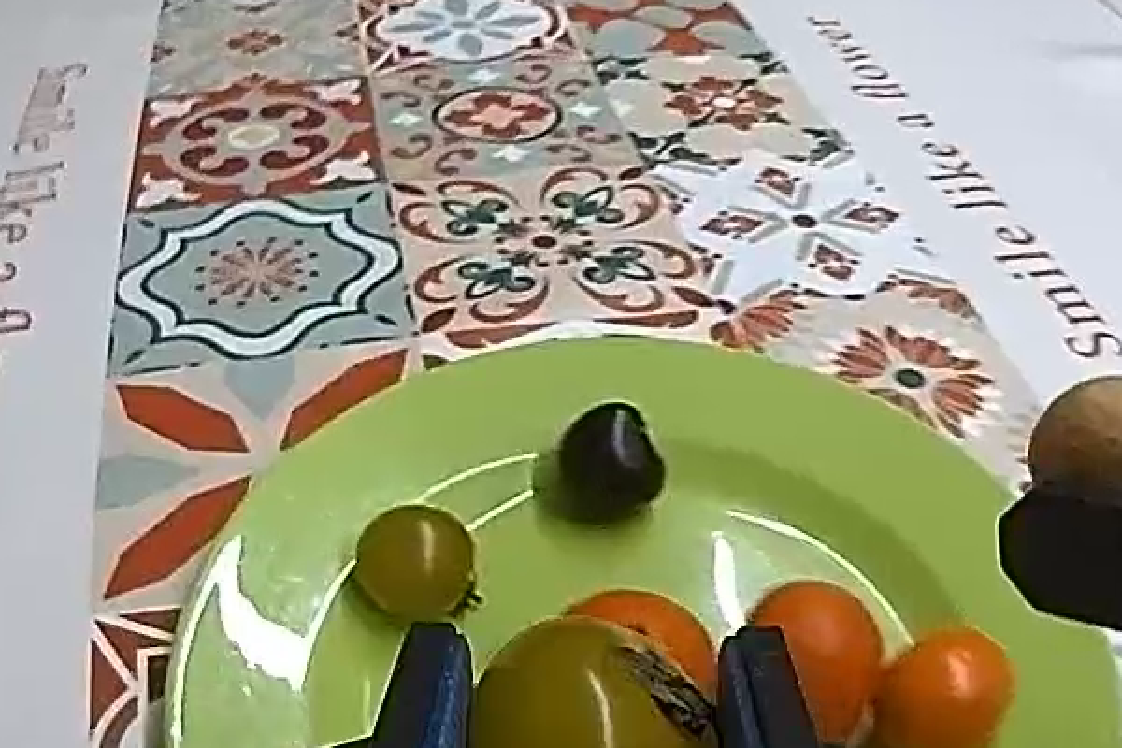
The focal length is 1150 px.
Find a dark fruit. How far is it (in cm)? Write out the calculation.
Position in the image: (601, 464)
Opposite edges: (548, 492), (652, 440)
Size in the image = √((652 − 548)² + (492 − 440)²) = 116 px
True size ≈ 3.0 cm
Distance = focal length × true size / size in the image = 1150 × 3.0 / 116 = 29.7 cm
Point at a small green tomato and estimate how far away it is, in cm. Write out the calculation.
Position in the image: (417, 556)
Opposite edges: (351, 576), (476, 554)
Size in the image = √((476 − 351)² + (576 − 554)²) = 127 px
True size ≈ 3.0 cm
Distance = focal length × true size / size in the image = 1150 × 3.0 / 127 = 27.2 cm
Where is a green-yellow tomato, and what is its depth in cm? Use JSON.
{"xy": [595, 737], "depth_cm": 11.0}
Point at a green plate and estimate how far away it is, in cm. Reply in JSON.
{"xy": [272, 647], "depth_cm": 24.7}
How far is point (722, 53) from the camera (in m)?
0.527
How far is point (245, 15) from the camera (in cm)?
53.3
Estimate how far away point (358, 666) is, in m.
0.253
